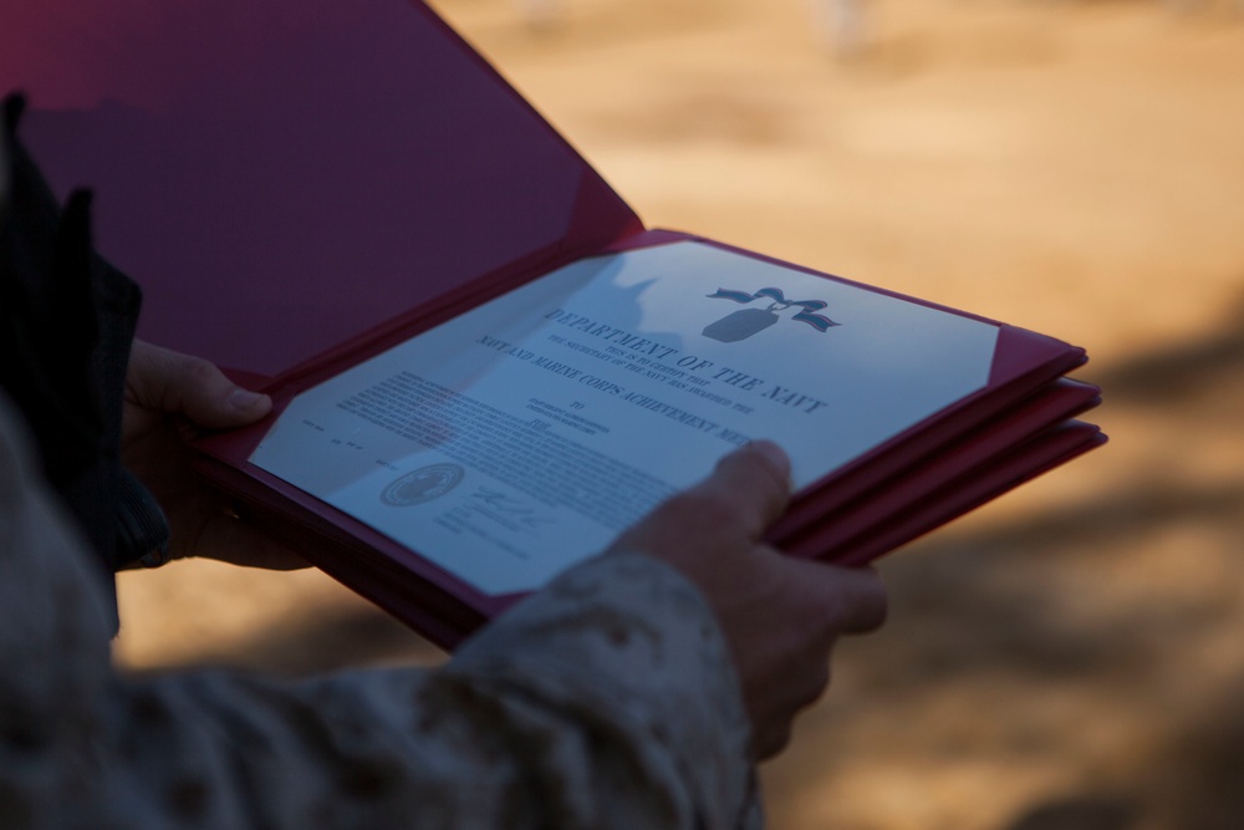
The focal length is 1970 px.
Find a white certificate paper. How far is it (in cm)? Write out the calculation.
Location: (611, 403)
Opposite edges: (250, 459), (997, 329)
Apparent size = √((997 − 250)² + (459 − 329)²) = 758 px
True size ≈ 29.0 cm
Distance from the camera = focal length × true size ÷ apparent size = 1970 × 29.0 ÷ 758 = 75.4 cm
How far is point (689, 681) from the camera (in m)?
0.599
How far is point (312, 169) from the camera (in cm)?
87.0
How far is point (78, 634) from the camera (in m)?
0.534
